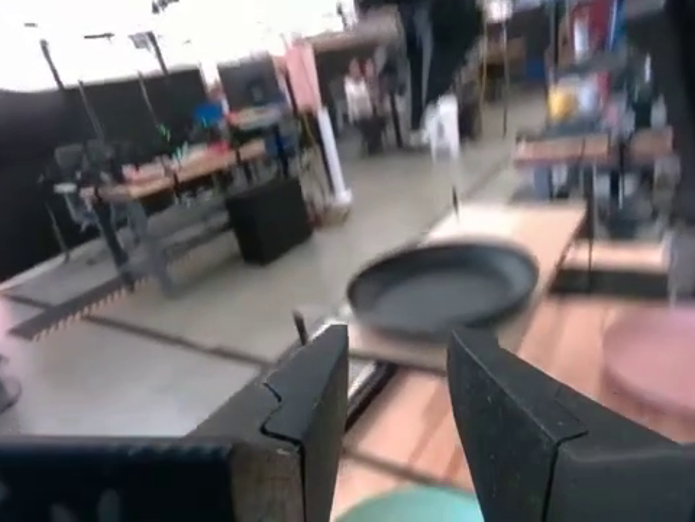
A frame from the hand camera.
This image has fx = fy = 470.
### distance from camera to point (3, 54)?
[a] 1.80 m [b] 3.49 m [c] 6.76 m
b

### Can you tell how far point (303, 424) is from the camera?
[a] 0.28 m [b] 0.06 m [c] 0.13 m [d] 0.03 m
b

### Which has the lower depth value, point (491, 142) or point (22, 34)?
[a] point (22, 34) [b] point (491, 142)
a

### Which has the larger depth value, point (413, 442) or point (6, 306)?
[a] point (6, 306) [b] point (413, 442)
a

### Has point (462, 280) got more than 1 m of space between it and the camera?
[a] No [b] Yes
a

